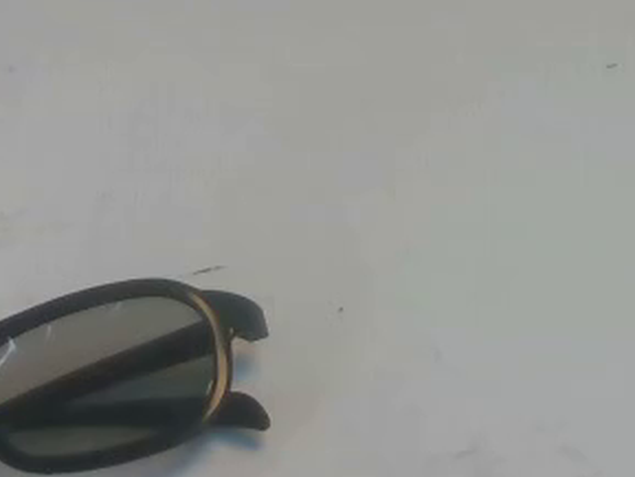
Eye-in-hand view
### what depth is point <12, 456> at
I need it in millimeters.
342 mm

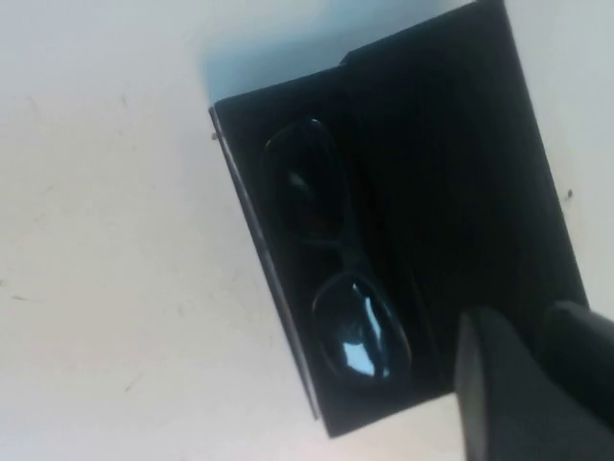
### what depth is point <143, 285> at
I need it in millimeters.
310 mm

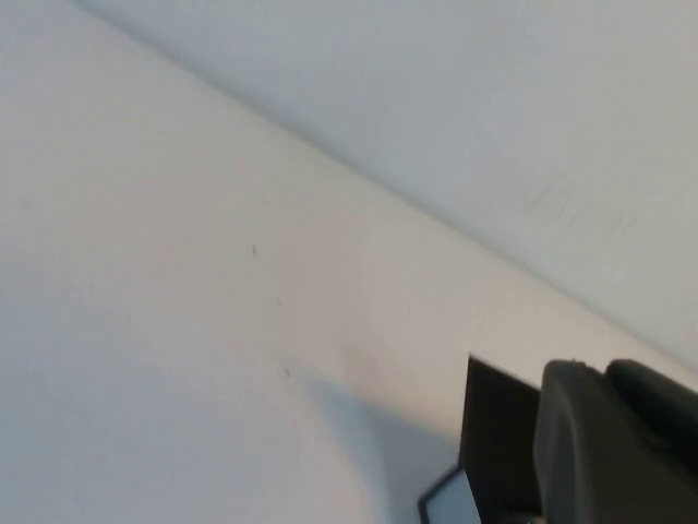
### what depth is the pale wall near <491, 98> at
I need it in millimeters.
609 mm

